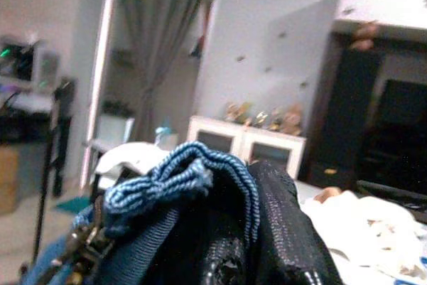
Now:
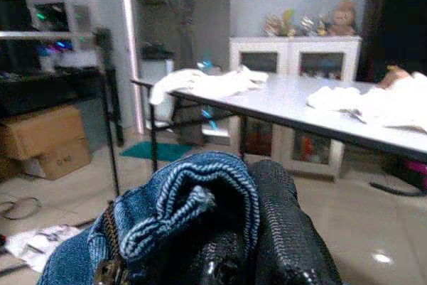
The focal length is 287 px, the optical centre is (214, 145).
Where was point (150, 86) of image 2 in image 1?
[103, 153]
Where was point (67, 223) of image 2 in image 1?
out of view
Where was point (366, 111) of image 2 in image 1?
hidden
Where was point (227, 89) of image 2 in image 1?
hidden
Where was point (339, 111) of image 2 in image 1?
hidden
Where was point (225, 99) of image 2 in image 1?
hidden
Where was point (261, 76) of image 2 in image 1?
hidden
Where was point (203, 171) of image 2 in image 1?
moved
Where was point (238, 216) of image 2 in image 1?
on the gripper
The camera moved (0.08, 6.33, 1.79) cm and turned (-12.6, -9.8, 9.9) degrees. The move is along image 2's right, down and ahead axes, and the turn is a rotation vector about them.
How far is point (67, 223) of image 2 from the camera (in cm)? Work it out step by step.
Match in image 1: out of view, so can't triangulate
Depth ≈ 137.1 cm
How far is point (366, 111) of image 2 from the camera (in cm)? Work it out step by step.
Match in image 1: hidden, so can't triangulate
Depth ≈ 58.6 cm
